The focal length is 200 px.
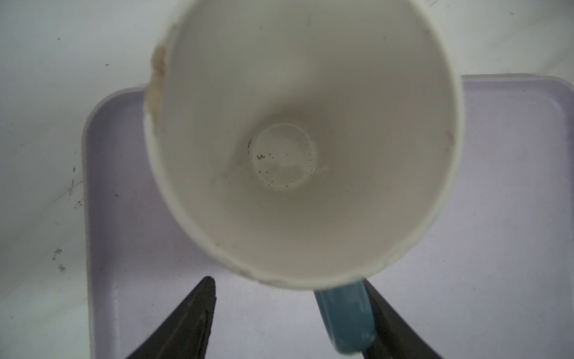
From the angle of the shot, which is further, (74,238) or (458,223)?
(458,223)

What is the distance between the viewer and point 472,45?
0.17 metres

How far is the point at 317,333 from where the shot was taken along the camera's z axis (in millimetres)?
153

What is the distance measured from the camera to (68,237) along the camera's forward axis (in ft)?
0.47

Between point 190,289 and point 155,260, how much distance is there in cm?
3.2

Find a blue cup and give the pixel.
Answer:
[295, 140]

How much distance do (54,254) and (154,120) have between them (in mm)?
175

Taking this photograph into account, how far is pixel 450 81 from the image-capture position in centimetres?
5.3

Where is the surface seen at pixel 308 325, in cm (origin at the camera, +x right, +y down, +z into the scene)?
(1.8, 10.7, 15.3)

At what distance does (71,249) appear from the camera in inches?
5.62

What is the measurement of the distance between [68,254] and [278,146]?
6.50 inches

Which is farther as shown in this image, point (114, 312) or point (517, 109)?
point (517, 109)

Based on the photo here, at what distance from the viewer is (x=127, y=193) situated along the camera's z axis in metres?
0.14

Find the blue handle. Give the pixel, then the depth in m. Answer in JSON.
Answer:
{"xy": [344, 313], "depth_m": 0.067}

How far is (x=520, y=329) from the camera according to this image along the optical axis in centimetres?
16.5

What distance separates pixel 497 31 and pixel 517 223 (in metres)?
0.15

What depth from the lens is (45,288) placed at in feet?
0.46

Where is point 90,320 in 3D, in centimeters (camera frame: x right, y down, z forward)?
(-12.9, 9.1, 13.4)
